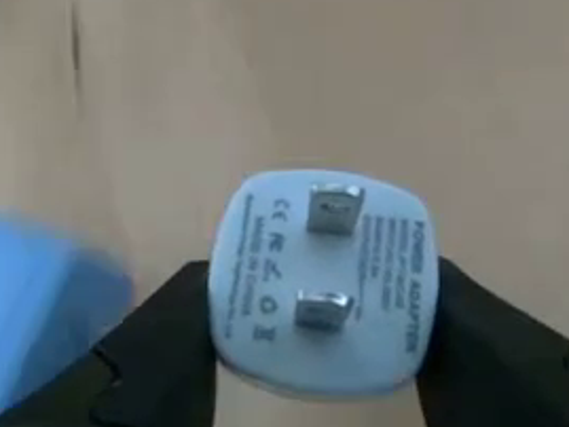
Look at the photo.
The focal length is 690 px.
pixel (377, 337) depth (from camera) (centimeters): 8.9
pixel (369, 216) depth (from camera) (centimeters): 9.4
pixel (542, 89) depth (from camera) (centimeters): 15.4
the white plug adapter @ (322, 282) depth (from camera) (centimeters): 9.2
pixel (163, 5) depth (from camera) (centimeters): 19.8
